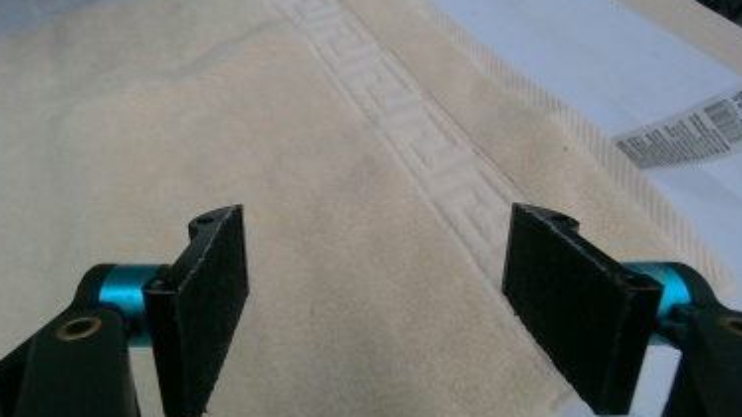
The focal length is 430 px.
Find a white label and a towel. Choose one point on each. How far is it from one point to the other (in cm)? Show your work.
White label: pixel (689, 130), depth ≈ 17.4 cm
Towel: pixel (110, 138), depth ≈ 23.8 cm
Difference across the image ≈ 26.8 cm
Depth difference = 23.8 − 17.4 = 6.4 cm
Total distance = √(difference across the image² + depth difference²) = √(26.8² + 6.4²) = 27.6 cm
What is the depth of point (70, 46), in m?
0.281
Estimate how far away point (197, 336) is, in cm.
7.4
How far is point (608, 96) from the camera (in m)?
0.247
